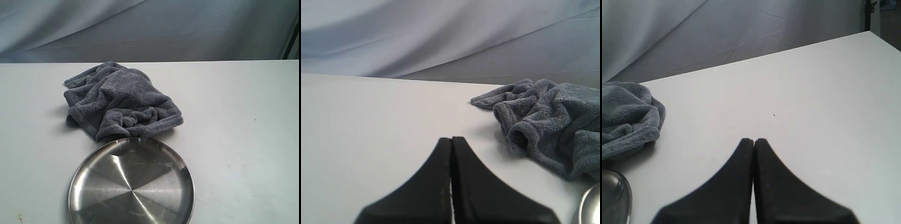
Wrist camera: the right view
L/R of the towel seen at (627, 116) w.r.t. gripper ... left
